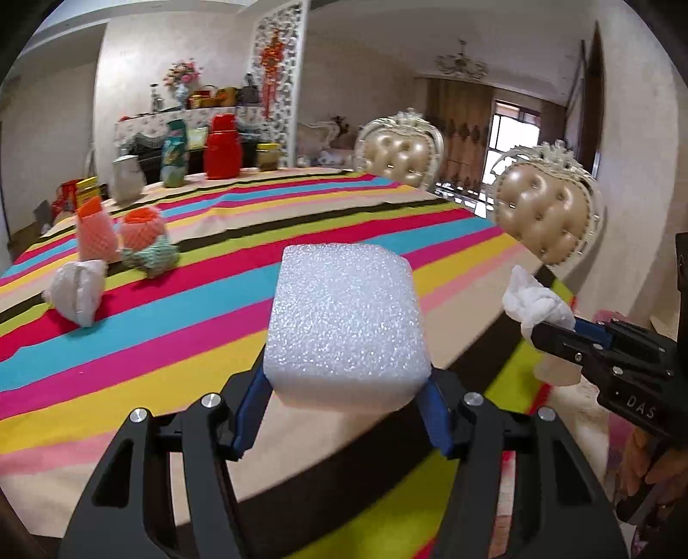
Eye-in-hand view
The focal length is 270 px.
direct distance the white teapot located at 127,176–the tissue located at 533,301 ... 0.910 m
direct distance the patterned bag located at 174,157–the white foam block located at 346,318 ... 0.897 m
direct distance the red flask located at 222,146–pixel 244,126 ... 2.055 m
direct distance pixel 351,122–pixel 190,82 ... 2.666 m
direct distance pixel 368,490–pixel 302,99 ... 3.922 m
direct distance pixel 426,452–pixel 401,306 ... 0.114 m
